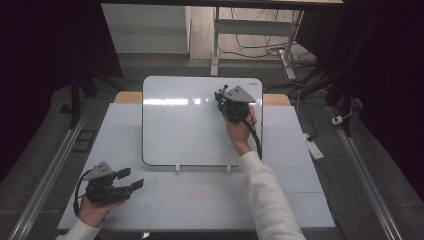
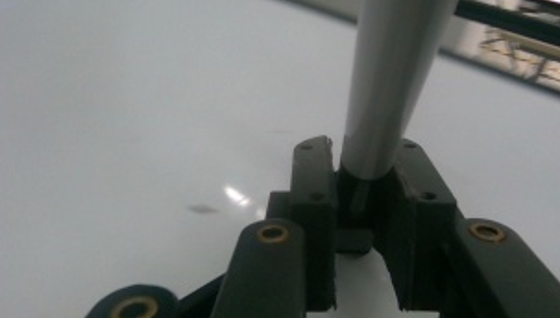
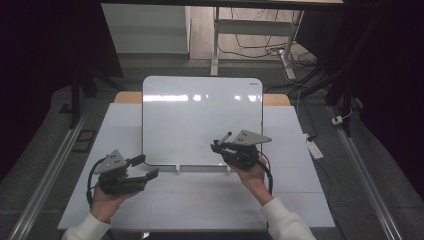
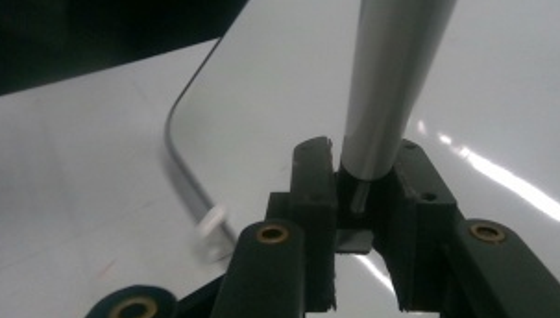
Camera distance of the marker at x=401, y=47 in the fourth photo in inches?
2.1 inches
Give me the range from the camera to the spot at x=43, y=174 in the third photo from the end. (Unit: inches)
6.2 inches
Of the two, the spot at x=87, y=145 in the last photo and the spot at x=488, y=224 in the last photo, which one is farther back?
the spot at x=87, y=145 in the last photo
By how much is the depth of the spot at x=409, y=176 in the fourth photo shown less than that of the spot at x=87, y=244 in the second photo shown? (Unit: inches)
2.3 inches
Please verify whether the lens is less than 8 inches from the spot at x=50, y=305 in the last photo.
nope
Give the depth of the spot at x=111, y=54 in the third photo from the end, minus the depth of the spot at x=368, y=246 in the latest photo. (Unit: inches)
3.1 inches
